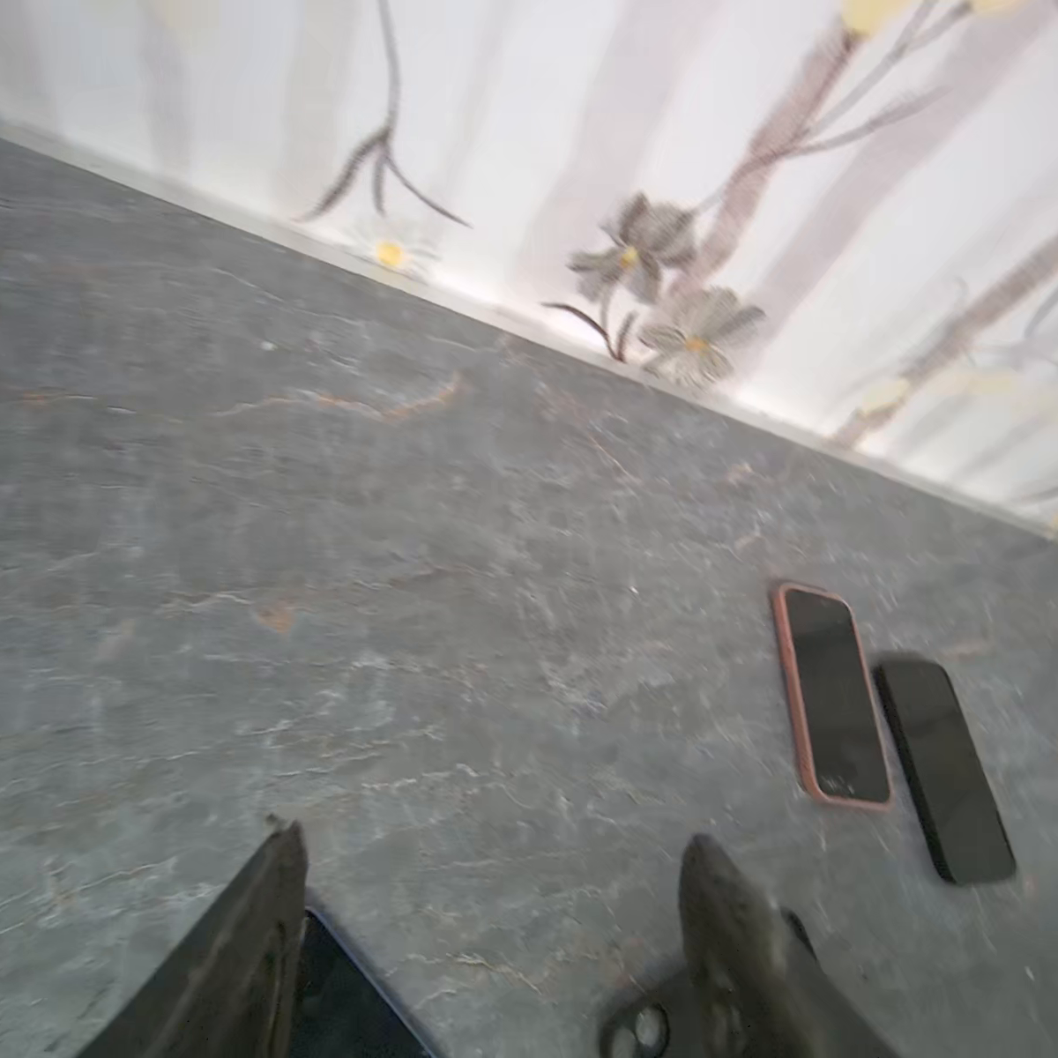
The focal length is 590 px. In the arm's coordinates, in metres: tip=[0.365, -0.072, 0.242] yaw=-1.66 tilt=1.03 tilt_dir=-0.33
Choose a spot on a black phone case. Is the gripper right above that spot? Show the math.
Black phone case: pixel (658, 1002)
Spot straight below the gripper: (307, 880)
Gap right in the image ~ 0.189 m
Gap up in the image ~ -0.054 m
Image right, in the arm's axes = (cos(yaw), sin(yaw)) = (cos(-1.66), sin(-1.66)) = (-0.089, -0.996)
Image up, in the arm's axes = (-sin(yaw), cos(yaw)) = (0.996, -0.089)
Move = gap right * image right + gap up * image up = 0.189 * (-0.089, -0.996) + (-0.054) * (0.996, -0.089) = (-0.071, -0.183) m
New position = tip + move = (0.365, -0.072) + (-0.071, -0.183) = (0.294, -0.255) m
Length of the move = sqrt((-0.071)**2 + (-0.183)**2) = 0.196 m
Lined up (within 0.02 m)? 0.196 >= 0.02, so no
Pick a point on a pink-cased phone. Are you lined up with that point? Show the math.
Pink-cased phone: pixel (831, 697)
Spot straight below the gripper: (307, 880)
Gap right in the image ~ 0.362 m
Gap up in the image ~ 0.108 m
Image right, in the arm's axes = (cos(yaw), sin(yaw)) = (cos(-1.66), sin(-1.66)) = (-0.089, -0.996)
Image up, in the arm's axes = (-sin(yaw), cos(yaw)) = (0.996, -0.089)
Move = gap right * image right + gap up * image up = 0.362 * (-0.089, -0.996) + 0.108 * (0.996, -0.089) = (0.075, -0.370) m
New position = tip + move = (0.365, -0.072) + (0.075, -0.370) = (0.440, -0.442) m
Length of the move = sqrt(0.075**2 + (-0.370)**2) = 0.378 m
Lined up (within 0.02 m)? 0.378 >= 0.02, so no
